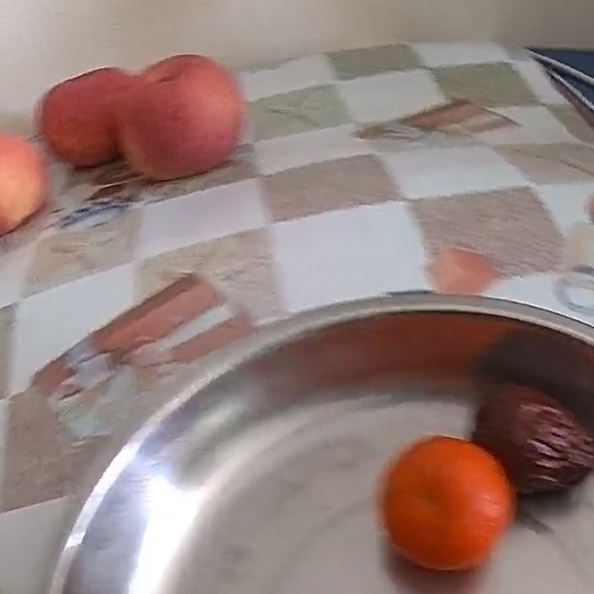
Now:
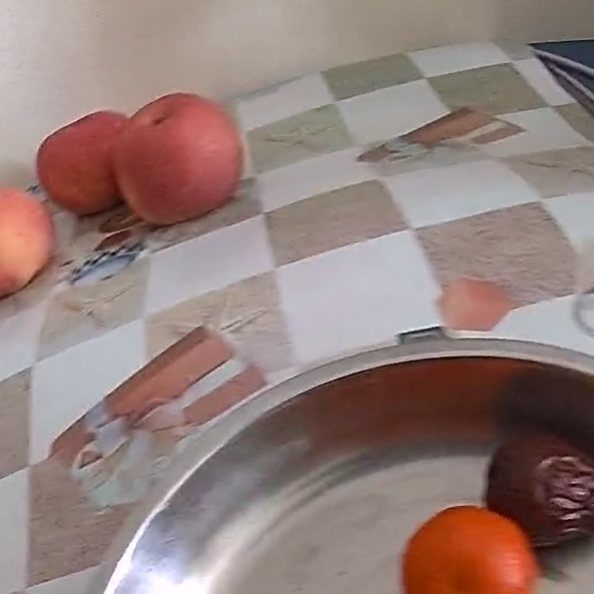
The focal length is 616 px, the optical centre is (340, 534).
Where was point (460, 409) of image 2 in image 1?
[446, 361]
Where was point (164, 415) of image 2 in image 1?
[150, 352]
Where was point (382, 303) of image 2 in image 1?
[372, 264]
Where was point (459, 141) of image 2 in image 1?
[454, 128]
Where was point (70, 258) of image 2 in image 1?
[61, 207]
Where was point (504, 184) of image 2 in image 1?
[496, 169]
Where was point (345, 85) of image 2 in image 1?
[348, 67]
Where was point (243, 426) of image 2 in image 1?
[231, 364]
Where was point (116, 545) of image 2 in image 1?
[100, 464]
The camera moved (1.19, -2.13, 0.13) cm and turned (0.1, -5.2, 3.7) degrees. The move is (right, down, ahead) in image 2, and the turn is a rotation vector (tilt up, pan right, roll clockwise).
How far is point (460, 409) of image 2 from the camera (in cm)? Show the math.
Match in image 1: (446, 361)
Lens distortion: too large to triangulate
Depth by eye ≈ 20.8 cm
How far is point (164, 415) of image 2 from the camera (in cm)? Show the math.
Match in image 1: (150, 352)
Lens distortion: too large to triangulate
Depth by eye ≈ 25.1 cm
